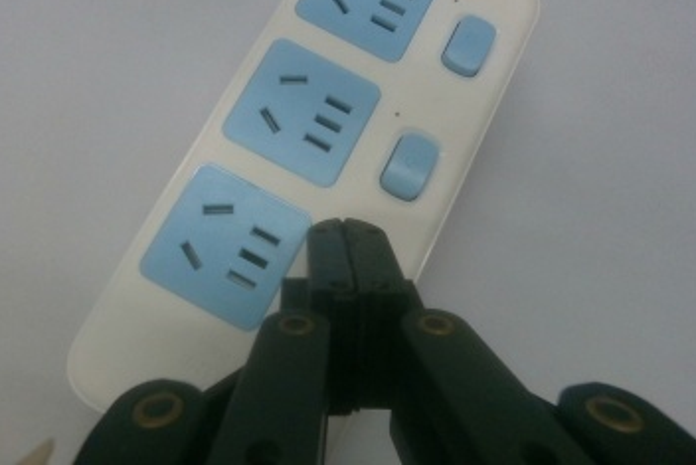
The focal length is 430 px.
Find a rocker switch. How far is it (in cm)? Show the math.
Position in the image: (406, 167)
Edge pixels: (395, 194), (424, 137)
Size in pixels = sqrt((424 - 395)^2 + (194 - 137)^2) = 64 px
Actual size ≈ 1.8 cm
Depth = focal length * actual size / size in pixels = 430 * 1.8 / 64 = 12.1 cm
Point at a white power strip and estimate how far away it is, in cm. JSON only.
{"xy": [212, 248], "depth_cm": 11.0}
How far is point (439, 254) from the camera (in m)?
0.142
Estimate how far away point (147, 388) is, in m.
0.061
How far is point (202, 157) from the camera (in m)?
0.114
